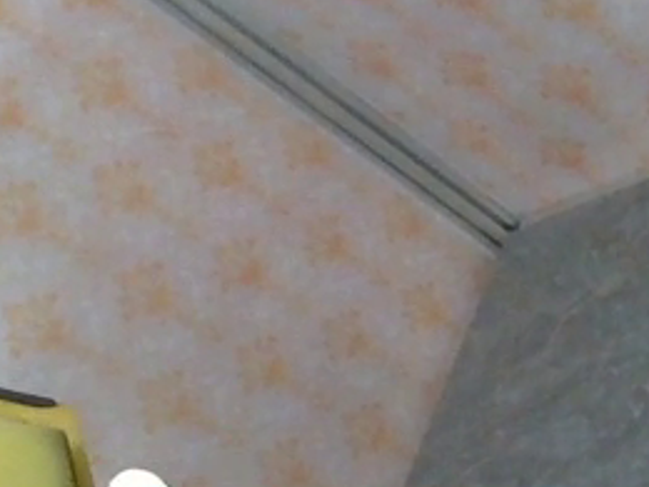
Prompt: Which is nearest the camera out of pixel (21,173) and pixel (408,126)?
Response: Pixel (21,173).

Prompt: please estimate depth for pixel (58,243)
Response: Roughly 0.842 m.

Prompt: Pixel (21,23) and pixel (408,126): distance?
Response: Roughly 0.364 m.

